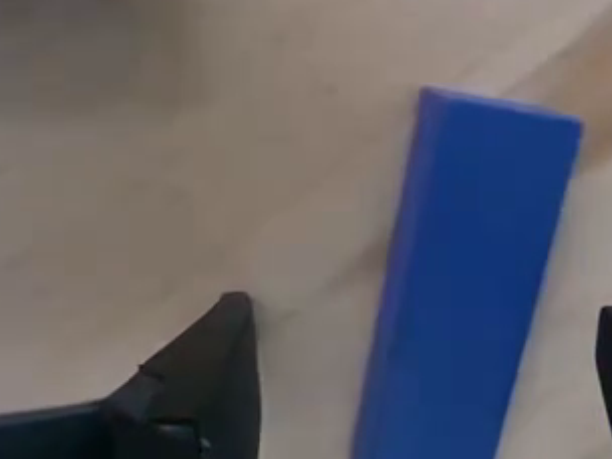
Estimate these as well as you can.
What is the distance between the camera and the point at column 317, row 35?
The camera sees the point at column 317, row 35 at a depth of 0.108 meters.

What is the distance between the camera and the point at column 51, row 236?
The camera sees the point at column 51, row 236 at a depth of 0.115 meters.

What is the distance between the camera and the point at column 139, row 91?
The camera sees the point at column 139, row 91 at a depth of 0.109 meters.

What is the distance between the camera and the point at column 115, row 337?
The camera sees the point at column 115, row 337 at a depth of 0.122 meters.

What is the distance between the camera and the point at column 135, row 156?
The camera sees the point at column 135, row 156 at a depth of 0.112 meters.

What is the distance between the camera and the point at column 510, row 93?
The camera sees the point at column 510, row 93 at a depth of 0.115 meters.

